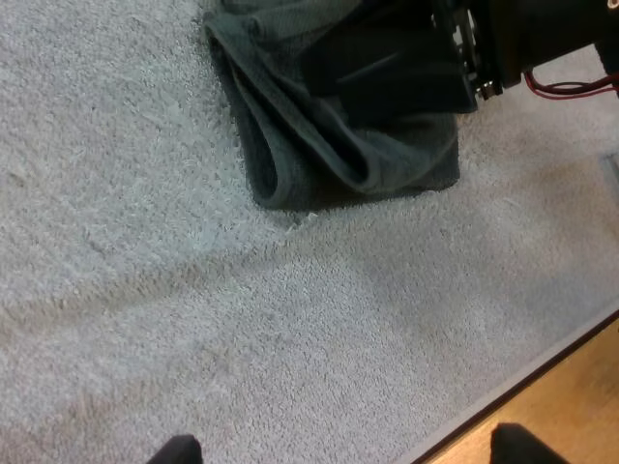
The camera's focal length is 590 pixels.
Q1. Can you tell me whether the point at (x=128, y=315) or the point at (x=434, y=347) is closer to the camera? Tell me briefly.
A1. Looks like the point at (x=128, y=315).

Q2. Can you tell me whether the point at (x=192, y=432) or the point at (x=287, y=237) is closer to the camera? Tell me briefly.
A2. Looks like the point at (x=192, y=432).

Q3. Can you tell me whether the point at (x=247, y=298) or the point at (x=588, y=301) is closer to the camera? Tell me briefly.
A3. Looks like the point at (x=247, y=298).

Q4. Estimate the distance between the camera and the point at (x=153, y=201). Tell me briefly.
A4. Approximately 0.288 m.

Q5. Calculate the distance from the point at (x=247, y=298) to the point at (x=153, y=201). Tell me briefly.
A5. Close to 0.067 m.

Q6. The point at (x=128, y=315) to the point at (x=434, y=347), how far? Tell me briefly.
A6. Straight line: 0.183 m.

Q7. Tell me the distance between the point at (x=287, y=237) and the point at (x=588, y=301). Tell me briefly.
A7. Best guess: 0.262 m.

